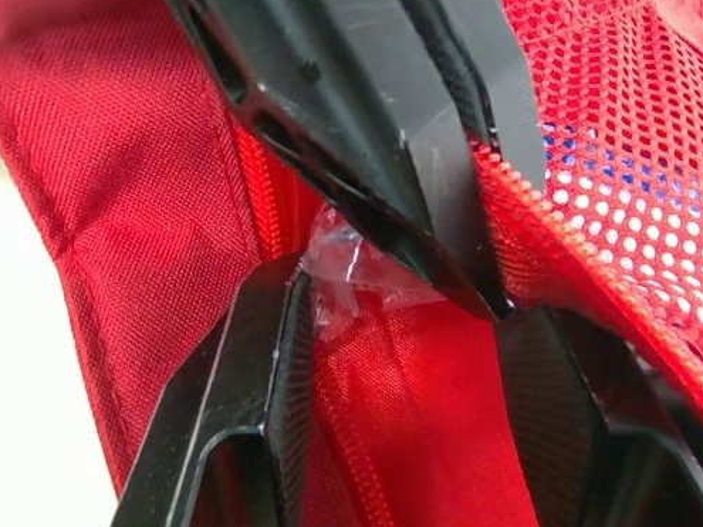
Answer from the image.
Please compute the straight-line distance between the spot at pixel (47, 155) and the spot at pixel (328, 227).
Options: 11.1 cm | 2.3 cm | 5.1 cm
5.1 cm
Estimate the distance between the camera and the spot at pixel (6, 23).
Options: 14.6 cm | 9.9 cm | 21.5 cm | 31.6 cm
9.9 cm
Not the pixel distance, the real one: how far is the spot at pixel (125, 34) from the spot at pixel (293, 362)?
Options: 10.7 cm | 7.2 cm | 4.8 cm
7.2 cm
